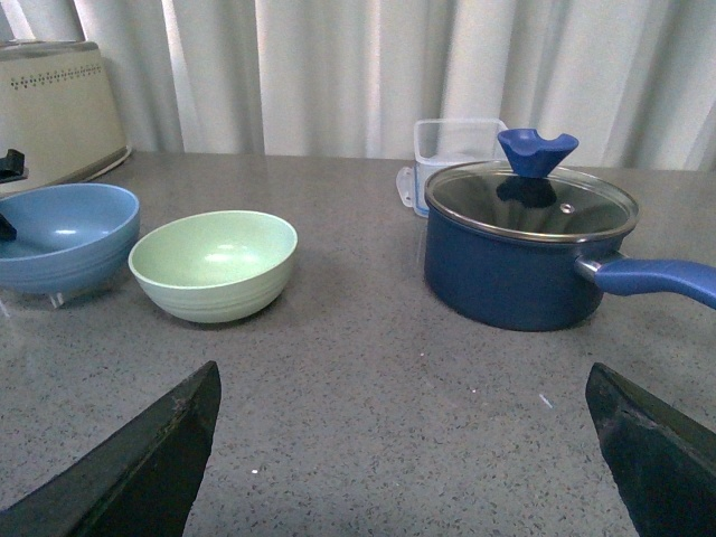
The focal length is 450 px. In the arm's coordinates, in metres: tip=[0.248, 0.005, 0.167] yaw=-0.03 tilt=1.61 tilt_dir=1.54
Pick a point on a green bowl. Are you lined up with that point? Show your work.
Green bowl: pixel (209, 267)
Going straight down, the gripper lands: below the image
Gap right in the image ≈ -0.154 m
Gap up in the image ≈ 0.303 m
Image right, in the arm's axes = (cos(yaw), sin(yaw)) = (cos(-0.03), sin(-0.03)) = (1.000, -0.030)
Image up, in the arm's axes = (-sin(yaw), cos(yaw)) = (0.030, 1.000)
Move = gap right × image right + gap up × image up = -0.154 × (1.000, -0.030) + 0.303 × (0.030, 1.000) = (-0.145, 0.308) m
Target = tip + move = (0.248, 0.005) + (-0.145, 0.308) = (0.103, 0.313) m
Length of the move = √((-0.145)² + 0.308²) = 0.340 m
Lined up (within 0.02 m)? 0.340 ≥ 0.02, so no
